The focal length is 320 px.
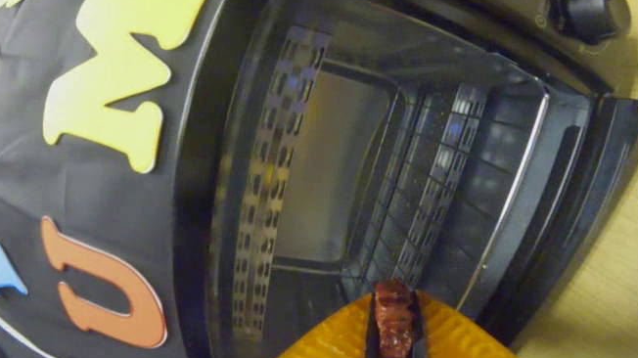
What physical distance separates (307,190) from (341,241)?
79 mm

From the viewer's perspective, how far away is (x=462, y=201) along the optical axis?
0.605 feet

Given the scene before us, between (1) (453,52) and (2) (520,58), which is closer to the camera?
(2) (520,58)

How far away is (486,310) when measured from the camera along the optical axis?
14.4cm

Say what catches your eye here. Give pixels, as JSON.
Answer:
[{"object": "black cloth wall", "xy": [54, 255]}]

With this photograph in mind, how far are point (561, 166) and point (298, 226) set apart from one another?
29.3cm

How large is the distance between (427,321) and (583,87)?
0.448 feet

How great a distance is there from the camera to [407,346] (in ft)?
0.294

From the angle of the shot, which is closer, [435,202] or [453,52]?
[453,52]

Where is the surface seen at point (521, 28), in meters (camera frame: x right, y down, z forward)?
(0.070, -0.064, 0.084)

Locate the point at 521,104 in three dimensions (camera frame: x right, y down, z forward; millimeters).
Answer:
(109, -48, 143)

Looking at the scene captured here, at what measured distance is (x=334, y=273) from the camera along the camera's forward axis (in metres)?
0.363

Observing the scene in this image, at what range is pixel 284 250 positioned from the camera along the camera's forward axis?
1.220 feet

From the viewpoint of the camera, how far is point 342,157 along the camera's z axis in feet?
1.135

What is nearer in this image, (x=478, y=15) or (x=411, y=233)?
(x=478, y=15)

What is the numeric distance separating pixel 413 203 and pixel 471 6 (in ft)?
0.591

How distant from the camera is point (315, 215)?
365 mm

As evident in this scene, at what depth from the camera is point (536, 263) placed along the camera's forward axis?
0.125m
